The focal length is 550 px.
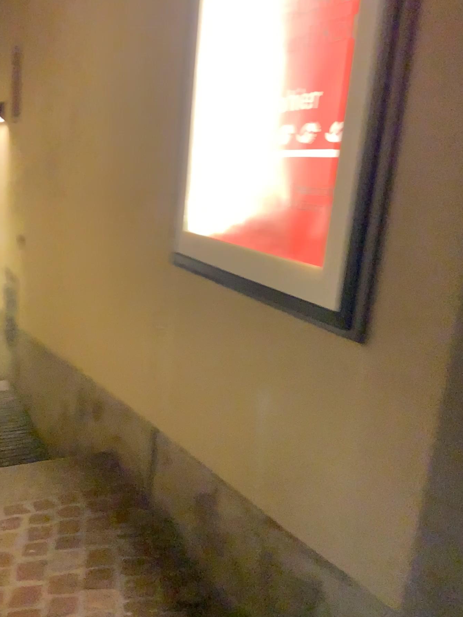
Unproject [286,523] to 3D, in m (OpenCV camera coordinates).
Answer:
(0.14, 0.56, 1.43)

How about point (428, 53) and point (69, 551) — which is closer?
point (428, 53)

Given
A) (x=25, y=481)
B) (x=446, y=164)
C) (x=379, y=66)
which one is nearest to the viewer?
(x=446, y=164)

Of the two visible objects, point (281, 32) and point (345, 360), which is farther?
point (281, 32)

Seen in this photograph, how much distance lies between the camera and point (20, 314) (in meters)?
4.65

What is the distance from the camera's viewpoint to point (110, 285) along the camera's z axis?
267 cm

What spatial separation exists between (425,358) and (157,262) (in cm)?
134

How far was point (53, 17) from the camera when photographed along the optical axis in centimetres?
347

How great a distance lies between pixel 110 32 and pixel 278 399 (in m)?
2.02

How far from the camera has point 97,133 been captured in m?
2.80

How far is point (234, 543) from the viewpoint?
1.66 meters

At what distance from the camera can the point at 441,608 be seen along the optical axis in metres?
1.05

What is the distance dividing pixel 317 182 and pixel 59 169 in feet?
8.36

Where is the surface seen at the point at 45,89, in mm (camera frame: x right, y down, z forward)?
(-1268, -1497, 3740)

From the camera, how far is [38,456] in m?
4.05

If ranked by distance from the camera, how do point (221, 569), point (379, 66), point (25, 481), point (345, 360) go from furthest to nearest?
point (25, 481)
point (221, 569)
point (345, 360)
point (379, 66)

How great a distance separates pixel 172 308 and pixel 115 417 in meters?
0.84

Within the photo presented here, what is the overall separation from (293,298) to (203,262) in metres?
0.48

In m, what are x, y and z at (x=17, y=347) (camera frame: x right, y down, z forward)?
(-1.84, 0.34, 4.71)

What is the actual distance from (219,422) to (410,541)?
30.1 inches

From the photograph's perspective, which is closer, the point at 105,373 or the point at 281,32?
the point at 281,32

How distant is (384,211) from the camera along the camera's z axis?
1097 millimetres

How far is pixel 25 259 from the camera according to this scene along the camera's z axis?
14.6ft
